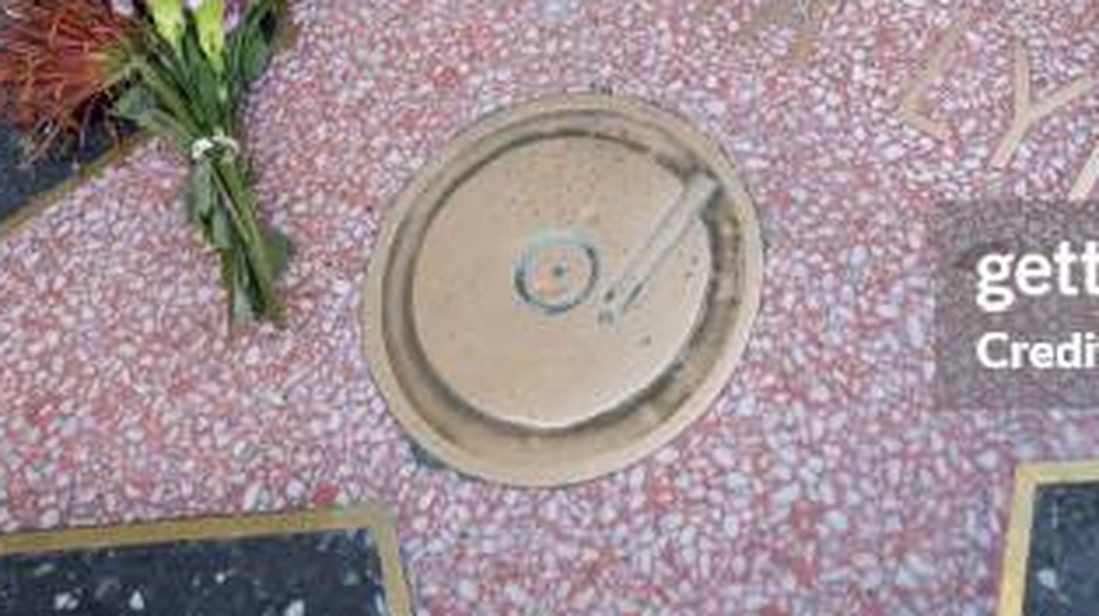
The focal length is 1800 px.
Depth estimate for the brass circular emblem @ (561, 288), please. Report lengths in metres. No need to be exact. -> Around 0.62 m
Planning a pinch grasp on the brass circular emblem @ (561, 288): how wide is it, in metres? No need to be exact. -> Around 0.15 m
